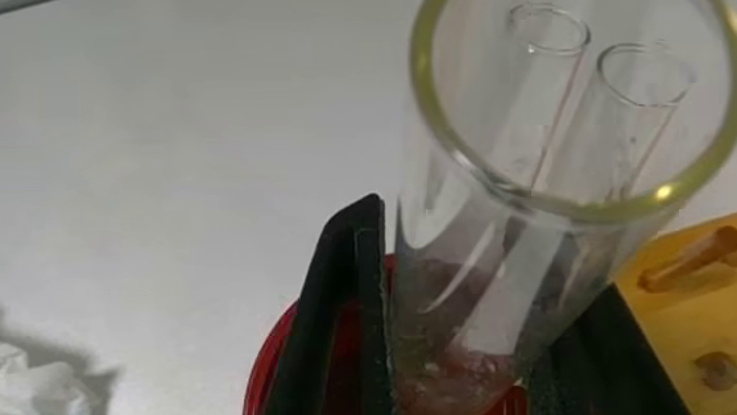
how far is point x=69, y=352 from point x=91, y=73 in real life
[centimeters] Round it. around 11 cm
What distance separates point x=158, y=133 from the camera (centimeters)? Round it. around 32 cm
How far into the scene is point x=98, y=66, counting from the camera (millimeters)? around 327 mm
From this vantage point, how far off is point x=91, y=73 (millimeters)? around 326 mm
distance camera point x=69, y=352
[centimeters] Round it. around 29 cm
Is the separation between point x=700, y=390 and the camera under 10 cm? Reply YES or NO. NO
